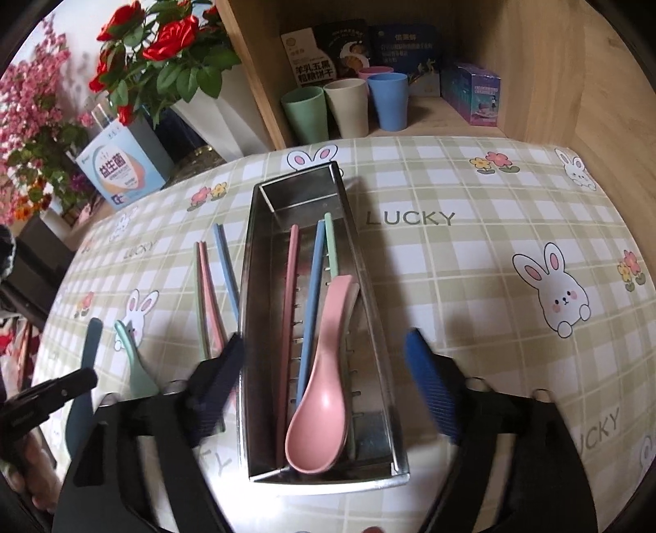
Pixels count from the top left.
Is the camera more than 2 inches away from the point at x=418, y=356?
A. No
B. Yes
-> B.
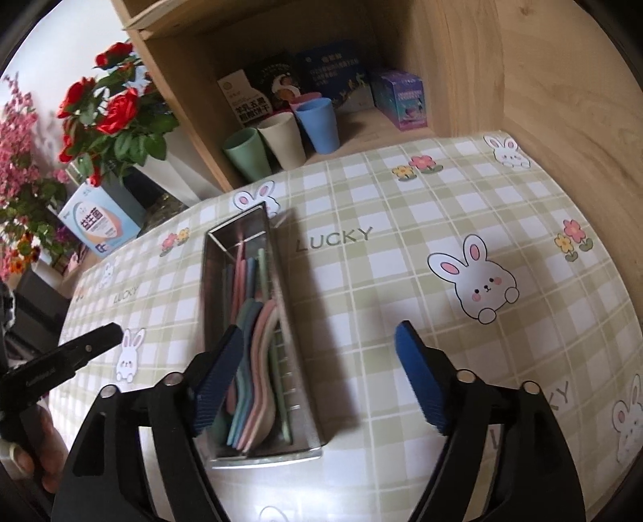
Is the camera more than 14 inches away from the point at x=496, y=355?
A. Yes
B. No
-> B.
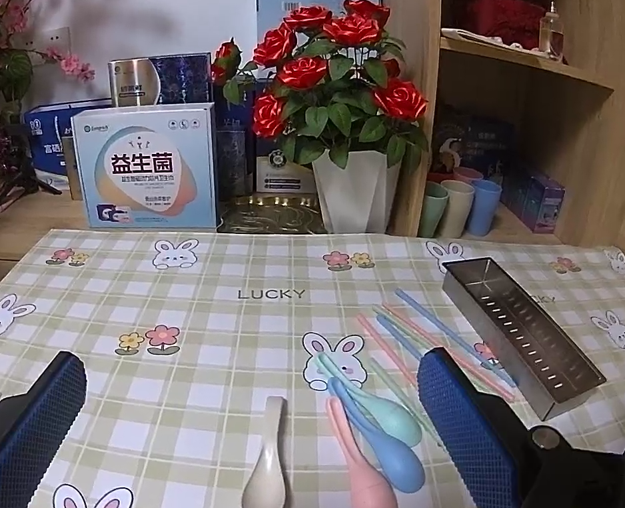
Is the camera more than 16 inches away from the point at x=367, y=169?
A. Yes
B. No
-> A.
